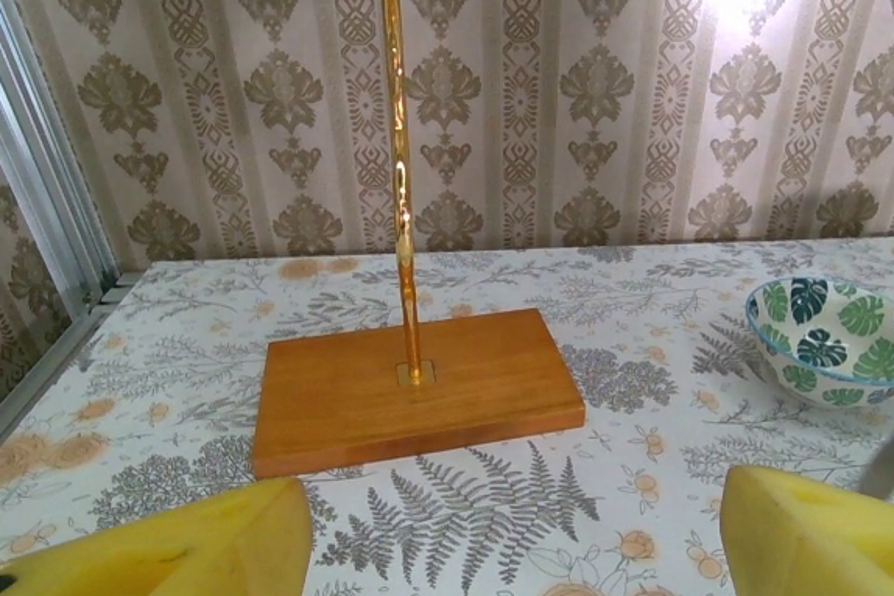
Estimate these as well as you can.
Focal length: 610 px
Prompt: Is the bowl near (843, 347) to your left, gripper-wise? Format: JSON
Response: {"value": false}

